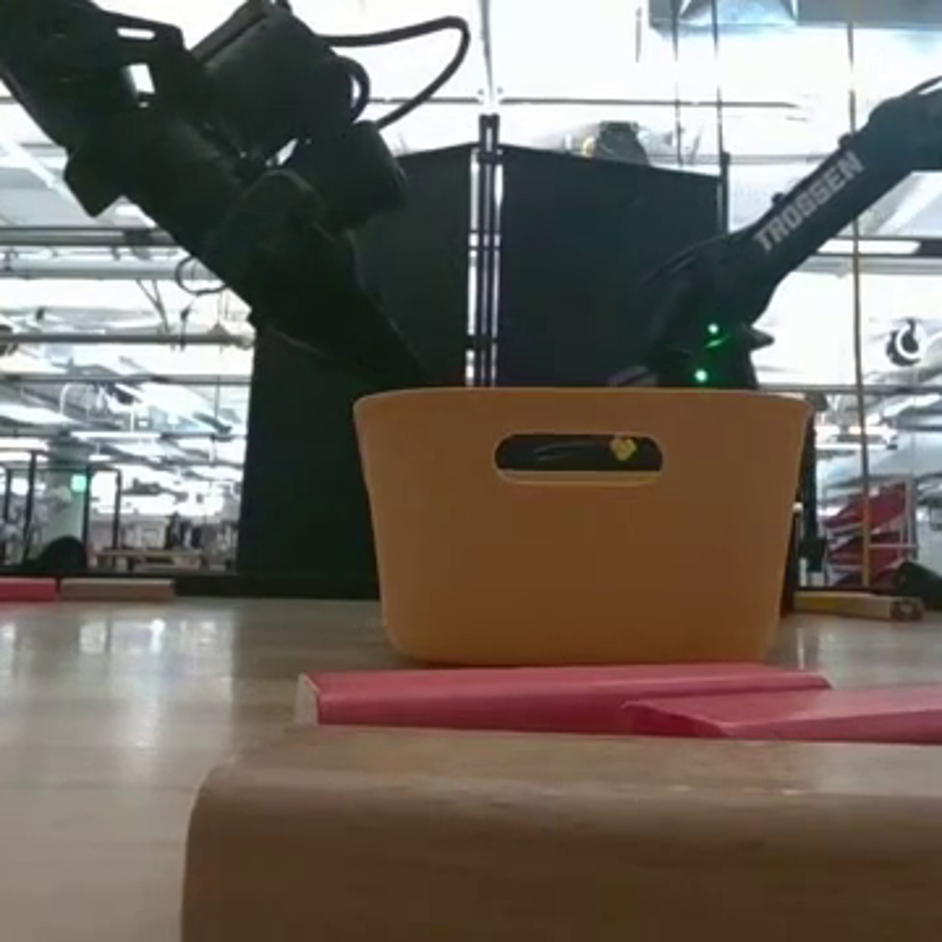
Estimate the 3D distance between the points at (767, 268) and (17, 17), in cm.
49.3
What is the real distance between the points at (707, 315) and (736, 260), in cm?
4.7
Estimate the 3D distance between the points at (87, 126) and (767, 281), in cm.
46.9
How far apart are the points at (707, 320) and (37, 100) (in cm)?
45.7
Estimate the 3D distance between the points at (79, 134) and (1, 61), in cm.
4.7
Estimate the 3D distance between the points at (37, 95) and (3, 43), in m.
0.028
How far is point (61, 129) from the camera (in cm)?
44.9
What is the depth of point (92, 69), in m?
0.425
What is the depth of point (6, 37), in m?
0.414
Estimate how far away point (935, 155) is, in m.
0.592
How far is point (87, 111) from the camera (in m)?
0.434
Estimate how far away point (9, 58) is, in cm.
41.4
